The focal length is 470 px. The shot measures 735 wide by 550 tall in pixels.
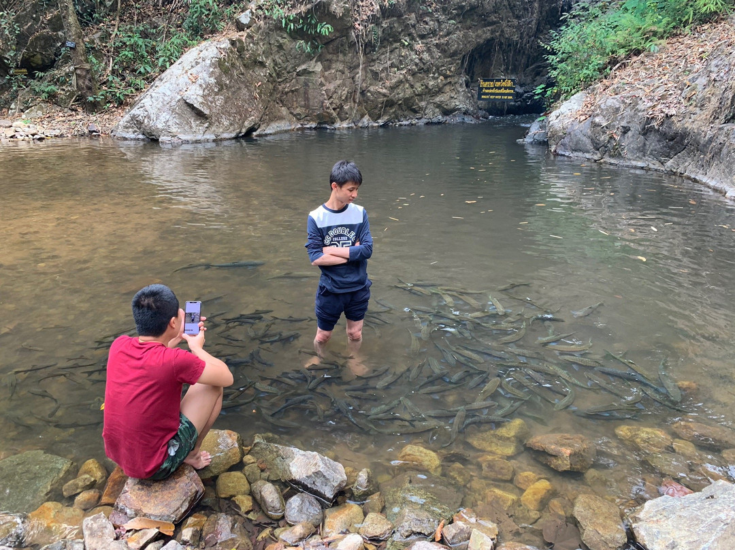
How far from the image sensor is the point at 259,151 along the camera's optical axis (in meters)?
14.3

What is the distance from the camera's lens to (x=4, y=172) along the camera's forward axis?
34.7ft

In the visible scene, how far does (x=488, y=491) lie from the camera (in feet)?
9.02

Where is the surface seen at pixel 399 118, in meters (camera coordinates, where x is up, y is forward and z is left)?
(7.92, 23.95, -1.63)

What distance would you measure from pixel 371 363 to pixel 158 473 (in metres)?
1.87

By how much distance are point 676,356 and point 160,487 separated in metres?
3.92

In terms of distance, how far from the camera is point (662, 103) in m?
11.1

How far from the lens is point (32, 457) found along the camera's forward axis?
2.90 meters

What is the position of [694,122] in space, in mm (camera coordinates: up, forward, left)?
(3285, 10250, -7062)

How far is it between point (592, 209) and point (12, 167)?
41.6 feet

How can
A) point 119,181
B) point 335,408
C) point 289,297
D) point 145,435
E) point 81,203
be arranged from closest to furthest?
point 145,435 < point 335,408 < point 289,297 < point 81,203 < point 119,181

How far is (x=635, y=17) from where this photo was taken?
13844 mm

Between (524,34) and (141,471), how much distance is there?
2977 centimetres

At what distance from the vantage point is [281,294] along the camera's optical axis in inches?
203

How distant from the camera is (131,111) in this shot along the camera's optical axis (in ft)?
52.3

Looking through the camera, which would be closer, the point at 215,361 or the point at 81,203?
the point at 215,361

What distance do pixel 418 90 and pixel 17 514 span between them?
80.8ft

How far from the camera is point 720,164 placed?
939cm

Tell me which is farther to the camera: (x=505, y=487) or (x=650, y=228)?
(x=650, y=228)

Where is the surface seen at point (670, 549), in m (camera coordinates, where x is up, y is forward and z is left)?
(-1.22, 2.12, -1.35)

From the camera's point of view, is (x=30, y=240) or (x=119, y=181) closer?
(x=30, y=240)

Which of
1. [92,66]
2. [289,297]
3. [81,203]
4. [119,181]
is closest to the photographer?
[289,297]

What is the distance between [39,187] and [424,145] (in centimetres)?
1117
